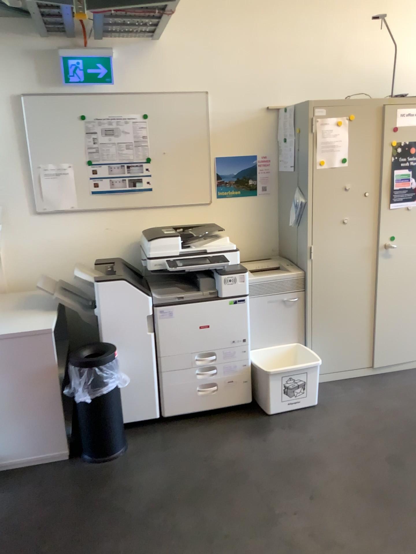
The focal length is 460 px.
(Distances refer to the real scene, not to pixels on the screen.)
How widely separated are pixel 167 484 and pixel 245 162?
2168 millimetres

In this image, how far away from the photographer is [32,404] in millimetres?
2451

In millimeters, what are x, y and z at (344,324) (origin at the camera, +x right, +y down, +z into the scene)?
(964, 377, 3215)

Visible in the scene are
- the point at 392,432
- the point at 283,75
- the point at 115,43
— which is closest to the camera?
the point at 392,432

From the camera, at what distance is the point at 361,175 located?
9.76ft

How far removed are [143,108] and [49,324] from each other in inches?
61.1

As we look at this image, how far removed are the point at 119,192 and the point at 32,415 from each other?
1.52 metres

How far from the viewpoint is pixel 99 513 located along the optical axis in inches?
83.7

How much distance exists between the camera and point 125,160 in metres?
3.11

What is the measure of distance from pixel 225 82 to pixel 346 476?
100 inches

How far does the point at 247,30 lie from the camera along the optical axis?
312 centimetres

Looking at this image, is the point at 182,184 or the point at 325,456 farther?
the point at 182,184

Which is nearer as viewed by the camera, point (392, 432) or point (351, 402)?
point (392, 432)

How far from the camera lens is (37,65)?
2.87 metres

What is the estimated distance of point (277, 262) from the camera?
3.40 meters

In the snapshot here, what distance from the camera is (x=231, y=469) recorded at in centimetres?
238

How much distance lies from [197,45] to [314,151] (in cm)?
108

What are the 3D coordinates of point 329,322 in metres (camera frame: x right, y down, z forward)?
(0.85, 0.36, 3.19)

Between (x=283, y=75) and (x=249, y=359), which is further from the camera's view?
(x=283, y=75)

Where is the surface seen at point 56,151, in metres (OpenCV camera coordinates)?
(-0.99, -0.78, 3.00)

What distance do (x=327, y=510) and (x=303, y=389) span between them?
35.5 inches

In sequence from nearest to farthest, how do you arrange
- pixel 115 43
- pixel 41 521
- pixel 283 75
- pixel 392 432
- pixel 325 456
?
pixel 41 521
pixel 325 456
pixel 392 432
pixel 115 43
pixel 283 75

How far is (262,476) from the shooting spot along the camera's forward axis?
2.32 meters
